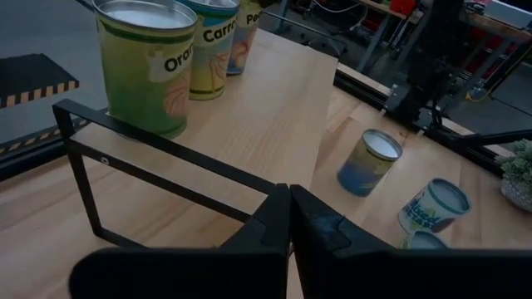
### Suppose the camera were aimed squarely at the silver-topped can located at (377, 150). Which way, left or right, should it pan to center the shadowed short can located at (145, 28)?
Left.

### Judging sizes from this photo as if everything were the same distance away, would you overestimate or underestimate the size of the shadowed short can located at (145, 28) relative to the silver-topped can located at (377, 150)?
Overestimate.

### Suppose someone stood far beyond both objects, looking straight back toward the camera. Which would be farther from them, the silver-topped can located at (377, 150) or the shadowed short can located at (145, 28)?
The shadowed short can.

